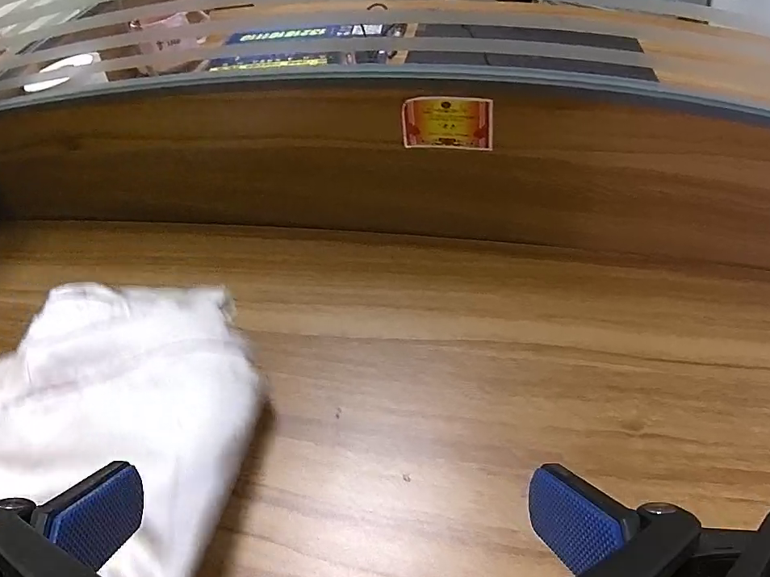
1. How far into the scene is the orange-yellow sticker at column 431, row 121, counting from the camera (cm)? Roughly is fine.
About 39 cm.
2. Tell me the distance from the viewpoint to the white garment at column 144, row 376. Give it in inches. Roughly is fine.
Around 13 in.
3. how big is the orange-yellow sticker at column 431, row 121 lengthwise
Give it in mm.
It's 60 mm long.
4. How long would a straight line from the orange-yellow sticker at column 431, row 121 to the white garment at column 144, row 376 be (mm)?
Estimated: 246 mm.
